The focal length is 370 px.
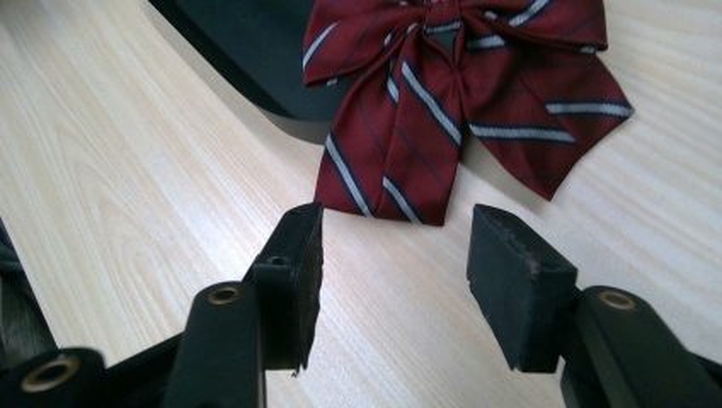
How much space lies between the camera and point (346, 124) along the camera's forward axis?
0.170m

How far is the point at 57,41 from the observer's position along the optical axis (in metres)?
0.308

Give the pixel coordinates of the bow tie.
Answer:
(460,94)

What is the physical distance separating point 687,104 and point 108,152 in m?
0.333

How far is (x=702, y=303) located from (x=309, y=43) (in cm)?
19.8

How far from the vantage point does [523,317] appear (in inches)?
2.85

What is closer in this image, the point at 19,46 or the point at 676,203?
the point at 676,203

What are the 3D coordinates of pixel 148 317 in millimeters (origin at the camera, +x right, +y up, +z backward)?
(-120, -64, -208)

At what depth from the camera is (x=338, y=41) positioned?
6.58 inches

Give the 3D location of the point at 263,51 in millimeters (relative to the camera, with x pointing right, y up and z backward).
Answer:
(-62, 98, -237)

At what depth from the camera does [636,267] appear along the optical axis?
152mm

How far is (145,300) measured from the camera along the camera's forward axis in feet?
0.695

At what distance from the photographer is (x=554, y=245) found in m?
0.163

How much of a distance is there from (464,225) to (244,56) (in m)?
0.177

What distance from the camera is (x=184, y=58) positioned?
25.9cm

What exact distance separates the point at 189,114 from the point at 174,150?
0.085ft

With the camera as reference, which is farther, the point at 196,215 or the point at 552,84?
the point at 196,215

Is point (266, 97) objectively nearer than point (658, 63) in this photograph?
No
